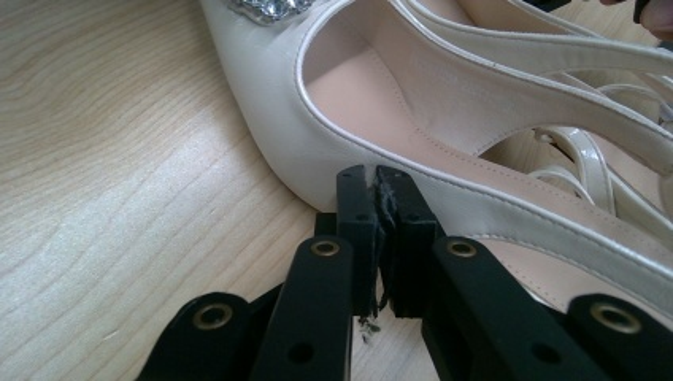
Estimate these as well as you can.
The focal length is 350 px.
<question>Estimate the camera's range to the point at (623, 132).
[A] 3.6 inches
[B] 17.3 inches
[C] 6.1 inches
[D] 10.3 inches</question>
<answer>A</answer>
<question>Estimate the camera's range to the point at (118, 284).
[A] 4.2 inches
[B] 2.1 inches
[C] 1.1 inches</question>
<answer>A</answer>
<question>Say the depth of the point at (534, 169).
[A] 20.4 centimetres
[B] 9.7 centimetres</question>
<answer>A</answer>
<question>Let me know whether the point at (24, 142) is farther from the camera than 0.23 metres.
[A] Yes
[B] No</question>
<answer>B</answer>
